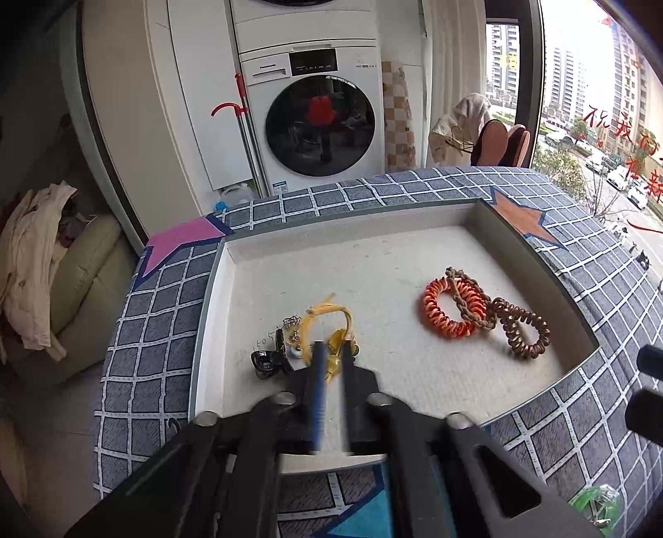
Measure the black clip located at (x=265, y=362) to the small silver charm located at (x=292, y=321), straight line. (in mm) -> It's about 44 mm.
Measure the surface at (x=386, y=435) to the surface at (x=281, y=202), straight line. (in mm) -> It's about 328 mm.
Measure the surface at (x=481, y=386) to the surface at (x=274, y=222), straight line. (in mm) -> It's about 285 mm.
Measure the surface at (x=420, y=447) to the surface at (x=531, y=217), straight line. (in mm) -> It's about 370 mm.
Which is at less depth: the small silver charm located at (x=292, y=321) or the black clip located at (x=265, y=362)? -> The black clip is nearer the lens.
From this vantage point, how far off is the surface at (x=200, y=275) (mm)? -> The camera is 259 mm from the surface at (x=200, y=275).
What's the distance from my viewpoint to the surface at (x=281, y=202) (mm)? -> I'd estimate 338 mm.
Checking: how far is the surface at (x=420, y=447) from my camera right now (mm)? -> About 56 mm from the camera.
